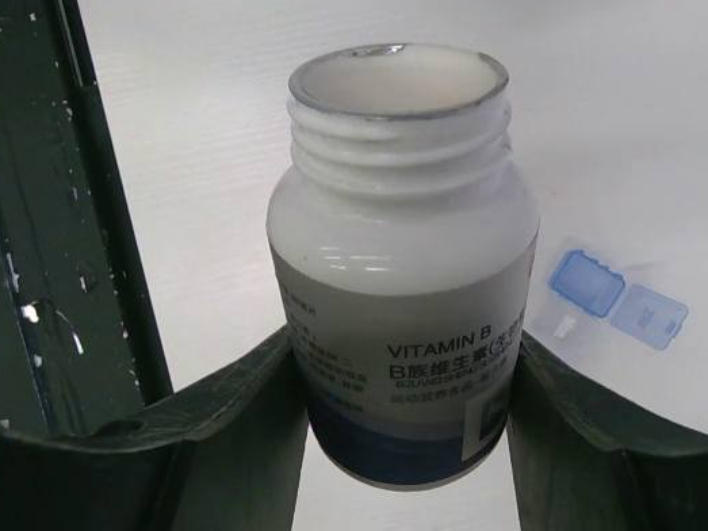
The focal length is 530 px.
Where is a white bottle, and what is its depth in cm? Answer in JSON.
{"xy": [405, 216], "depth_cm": 7.7}
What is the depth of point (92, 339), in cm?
32.4
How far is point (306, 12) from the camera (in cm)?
31.4
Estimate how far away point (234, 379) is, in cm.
10.1
